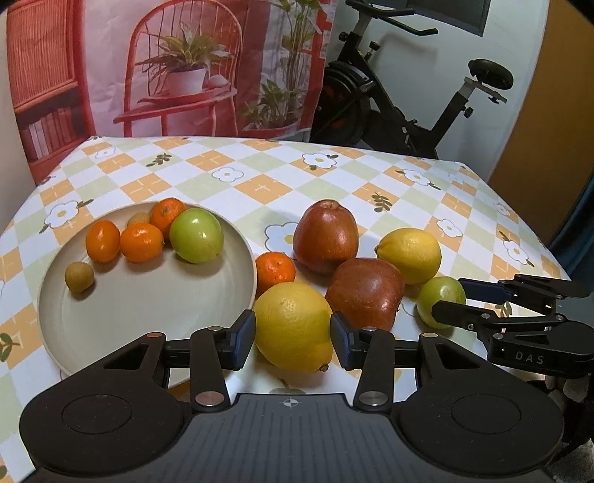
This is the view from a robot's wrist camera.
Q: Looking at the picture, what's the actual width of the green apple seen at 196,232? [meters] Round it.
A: 0.05 m
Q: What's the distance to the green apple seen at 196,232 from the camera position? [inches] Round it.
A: 9 in
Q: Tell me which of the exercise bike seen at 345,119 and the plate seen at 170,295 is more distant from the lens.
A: The exercise bike
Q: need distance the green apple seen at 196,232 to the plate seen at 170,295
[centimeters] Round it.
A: 6 cm
